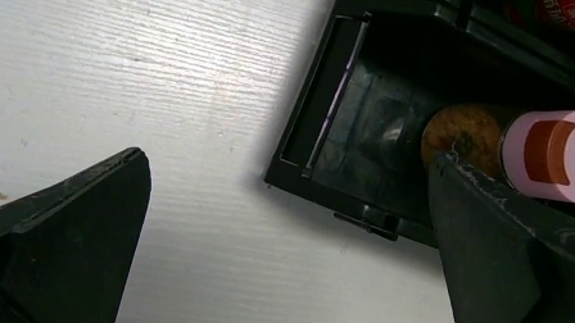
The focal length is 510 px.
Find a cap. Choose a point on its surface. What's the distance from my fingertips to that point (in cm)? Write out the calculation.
Where the fingertips would meet: pixel (286, 161), depth ≈ 14.9 cm
Cap: pixel (561, 154), depth ≈ 24.2 cm
Forward = object depth − fingertip depth = 24.2 − 14.9 = 9.3 cm
Right of the fingertips ≈ 13.0 cm
Down from the fingertips ≈ 0.7 cm
Straight-line distance = √(forward² + right² + down²) = √(9.3² + 13.0² + 0.7²) = 16.0 cm
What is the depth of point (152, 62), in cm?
29.4
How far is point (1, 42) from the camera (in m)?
0.271
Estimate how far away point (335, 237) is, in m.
0.321
